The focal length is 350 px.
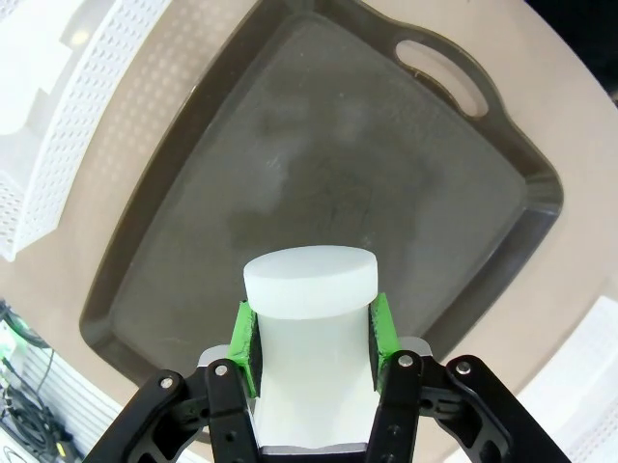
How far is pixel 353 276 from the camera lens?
12.1cm

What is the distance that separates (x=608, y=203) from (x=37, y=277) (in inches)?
23.98

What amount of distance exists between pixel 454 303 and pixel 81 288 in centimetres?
35.9

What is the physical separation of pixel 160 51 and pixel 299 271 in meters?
0.238

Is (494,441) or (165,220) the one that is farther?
(165,220)

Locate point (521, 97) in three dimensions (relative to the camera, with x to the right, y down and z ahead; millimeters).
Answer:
(178, -120, 241)

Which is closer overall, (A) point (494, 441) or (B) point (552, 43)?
(A) point (494, 441)

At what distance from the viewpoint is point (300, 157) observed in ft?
0.854

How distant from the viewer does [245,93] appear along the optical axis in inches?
9.74

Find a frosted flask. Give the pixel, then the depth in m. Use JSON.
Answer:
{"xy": [310, 281], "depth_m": 0.116}

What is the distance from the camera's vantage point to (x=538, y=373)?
305 millimetres

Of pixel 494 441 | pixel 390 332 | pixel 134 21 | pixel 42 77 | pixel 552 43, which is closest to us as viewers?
pixel 494 441

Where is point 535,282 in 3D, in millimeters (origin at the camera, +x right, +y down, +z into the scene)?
(211, 39, 281)

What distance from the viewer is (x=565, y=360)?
30.1cm

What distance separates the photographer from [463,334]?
267 mm

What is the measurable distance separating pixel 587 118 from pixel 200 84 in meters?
0.337

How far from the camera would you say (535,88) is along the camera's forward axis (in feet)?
0.778

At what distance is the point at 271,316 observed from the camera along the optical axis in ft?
0.403
